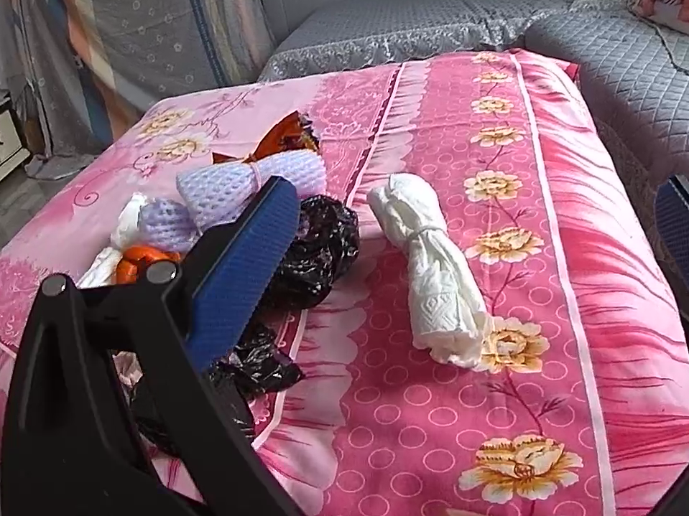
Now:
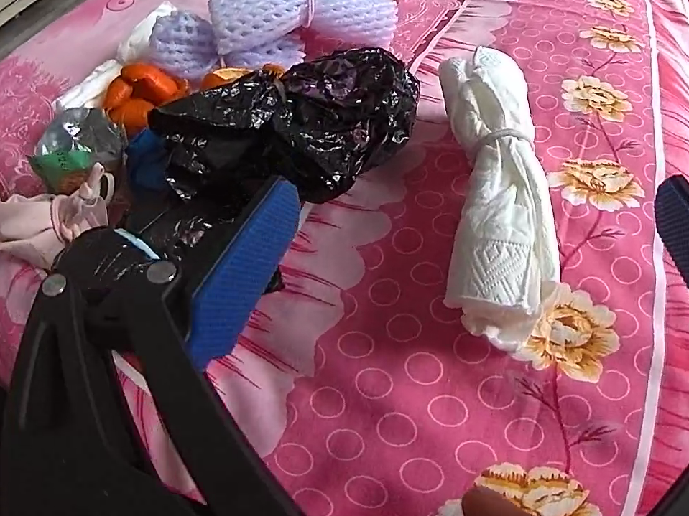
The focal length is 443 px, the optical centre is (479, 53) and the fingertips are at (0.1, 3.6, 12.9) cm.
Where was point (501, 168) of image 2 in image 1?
[426, 252]
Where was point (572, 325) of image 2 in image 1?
[511, 340]
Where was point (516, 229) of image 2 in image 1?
[444, 285]
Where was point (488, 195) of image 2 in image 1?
[421, 271]
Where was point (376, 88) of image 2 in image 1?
[326, 223]
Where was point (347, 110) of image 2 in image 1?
[311, 243]
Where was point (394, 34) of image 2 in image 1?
[326, 181]
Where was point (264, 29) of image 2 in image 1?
[227, 200]
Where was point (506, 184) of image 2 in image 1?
[431, 260]
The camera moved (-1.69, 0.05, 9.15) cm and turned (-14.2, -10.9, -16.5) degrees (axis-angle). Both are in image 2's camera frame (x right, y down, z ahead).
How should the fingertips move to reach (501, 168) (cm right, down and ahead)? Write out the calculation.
Match in image 1: (426, 252)
Lens distortion: too large to triangulate
Depth ~ 18.8 cm
Right of the camera = (x - centre x) * depth / focal length = (501 - 479) * 18.8 / 443 = 0.9 cm
Down from the camera = (y - centre y) * depth / focal length = (168 - 53) * 18.8 / 443 = 4.9 cm
Offset = (right, down, depth) - fingertips = (0.9, 4.9, 18.8) - (0.1, 3.6, 12.9) = (0.8, 1.3, 5.9) cm
Between the fingers? no
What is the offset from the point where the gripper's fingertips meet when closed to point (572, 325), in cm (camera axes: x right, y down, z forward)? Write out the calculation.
Match in image 1: (511, 340)
Lens distortion: too large to triangulate
Depth ~ 15.6 cm
Right of the camera ~ 3.9 cm
Down from the camera ~ 11.4 cm
Offset = (right, down, depth) - fingertips = (3.9, 11.4, 15.6) - (0.1, 3.6, 12.9) = (3.8, 7.8, 2.7) cm
Between the fingers? no
